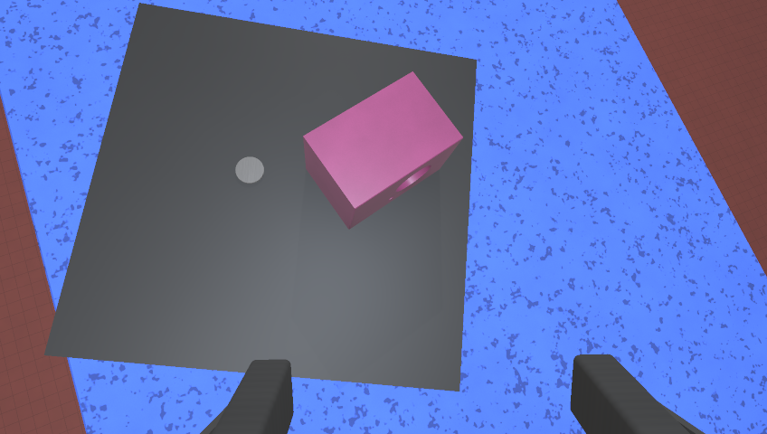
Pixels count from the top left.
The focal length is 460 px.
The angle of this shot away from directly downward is 16 deg.
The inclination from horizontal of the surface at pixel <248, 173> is 0 deg.
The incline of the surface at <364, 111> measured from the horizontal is 0 deg.
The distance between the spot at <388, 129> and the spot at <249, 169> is 12 cm.
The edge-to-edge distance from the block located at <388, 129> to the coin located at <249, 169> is 3 cm.
